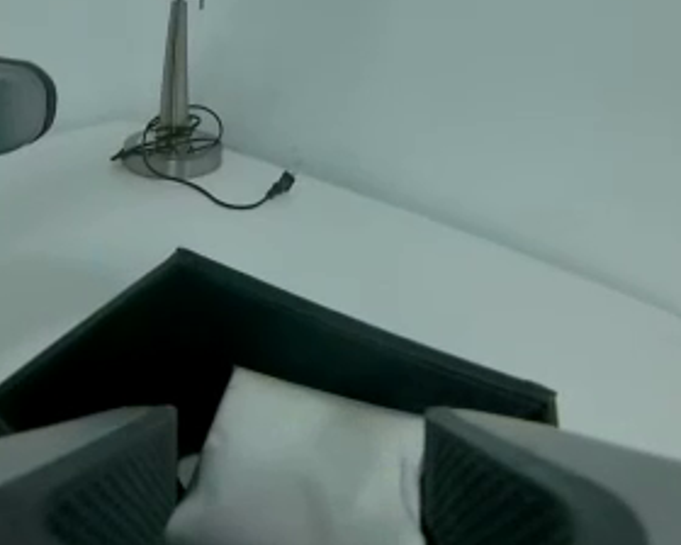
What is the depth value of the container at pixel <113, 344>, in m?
about 0.150 m
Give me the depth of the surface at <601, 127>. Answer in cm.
about 37.8 cm
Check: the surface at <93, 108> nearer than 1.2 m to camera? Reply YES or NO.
YES
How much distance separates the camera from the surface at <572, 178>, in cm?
about 42.0 cm
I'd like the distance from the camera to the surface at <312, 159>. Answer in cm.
about 55.9 cm
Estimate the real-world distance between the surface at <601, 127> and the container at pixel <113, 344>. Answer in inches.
about 20.4 in
